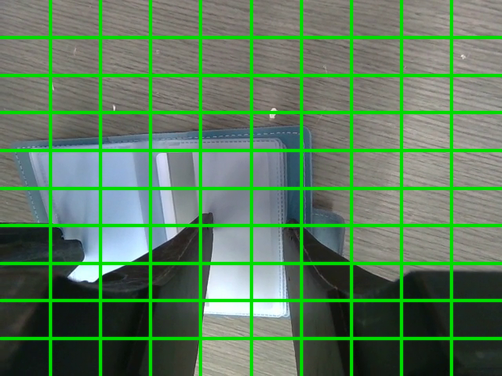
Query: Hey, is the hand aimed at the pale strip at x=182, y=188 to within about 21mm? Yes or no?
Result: no
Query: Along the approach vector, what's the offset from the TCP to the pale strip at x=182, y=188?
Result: 16mm
